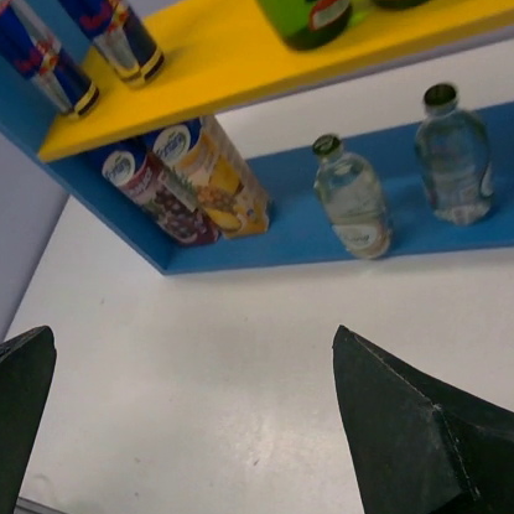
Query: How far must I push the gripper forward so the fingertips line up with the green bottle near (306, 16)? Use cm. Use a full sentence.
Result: The approach depth from the fingertips to the green bottle near (306, 16) is about 30.3 cm.
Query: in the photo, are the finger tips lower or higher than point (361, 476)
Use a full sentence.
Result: In the photo, the finger tips appear higher than point (361, 476).
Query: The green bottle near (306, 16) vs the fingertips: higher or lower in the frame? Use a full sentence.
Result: The green bottle near (306, 16) is higher in the frame.
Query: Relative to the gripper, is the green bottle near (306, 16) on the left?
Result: No.
